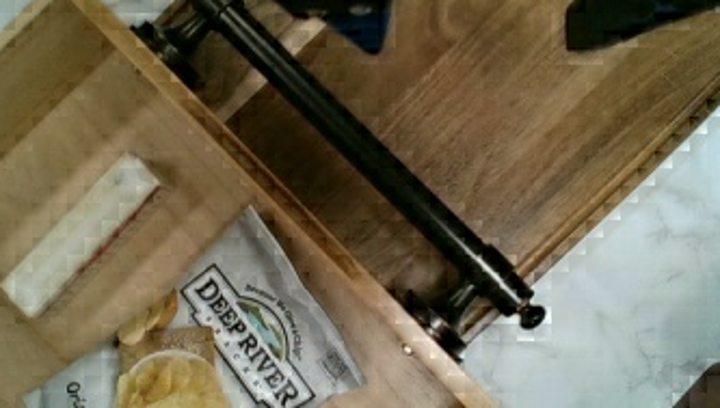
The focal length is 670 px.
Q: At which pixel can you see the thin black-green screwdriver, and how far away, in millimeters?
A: not in frame
Q: the depth at the chip bag at (202, 383)?
A: ~390 mm
